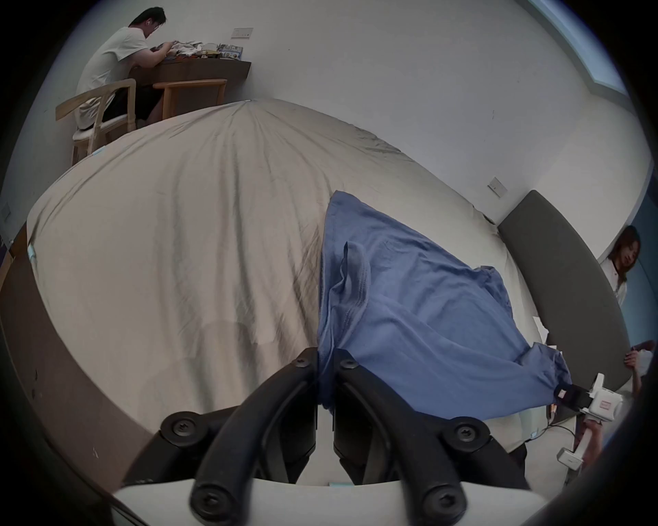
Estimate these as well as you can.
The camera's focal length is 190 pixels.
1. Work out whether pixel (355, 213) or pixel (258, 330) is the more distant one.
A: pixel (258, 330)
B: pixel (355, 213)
B: pixel (355, 213)
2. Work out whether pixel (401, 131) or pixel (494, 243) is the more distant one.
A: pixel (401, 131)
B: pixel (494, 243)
A: pixel (401, 131)
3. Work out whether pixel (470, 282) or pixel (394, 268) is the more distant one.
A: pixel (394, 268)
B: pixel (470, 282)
B: pixel (470, 282)
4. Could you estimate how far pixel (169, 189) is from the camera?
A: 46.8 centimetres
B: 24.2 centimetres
B: 24.2 centimetres
